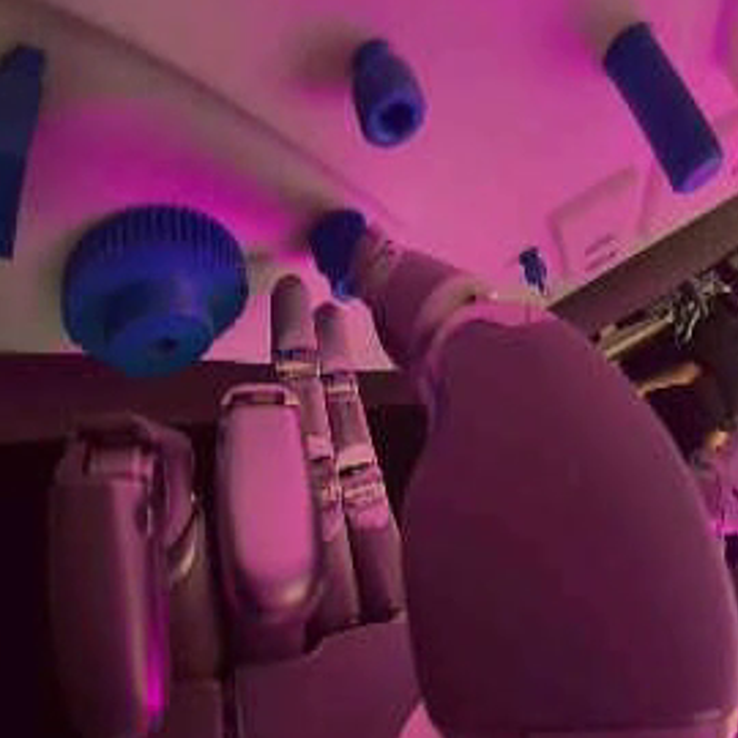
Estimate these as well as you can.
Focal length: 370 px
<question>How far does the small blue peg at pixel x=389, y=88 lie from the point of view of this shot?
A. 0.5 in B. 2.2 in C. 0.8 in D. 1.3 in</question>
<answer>B</answer>
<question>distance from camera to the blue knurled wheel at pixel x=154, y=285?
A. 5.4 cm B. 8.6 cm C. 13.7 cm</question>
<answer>B</answer>
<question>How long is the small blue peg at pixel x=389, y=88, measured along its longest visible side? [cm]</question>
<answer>1.9 cm</answer>
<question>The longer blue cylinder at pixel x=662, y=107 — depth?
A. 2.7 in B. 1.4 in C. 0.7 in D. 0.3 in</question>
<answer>A</answer>
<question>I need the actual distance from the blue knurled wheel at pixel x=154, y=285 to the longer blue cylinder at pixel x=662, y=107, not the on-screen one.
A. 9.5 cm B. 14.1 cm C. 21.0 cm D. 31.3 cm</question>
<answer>B</answer>
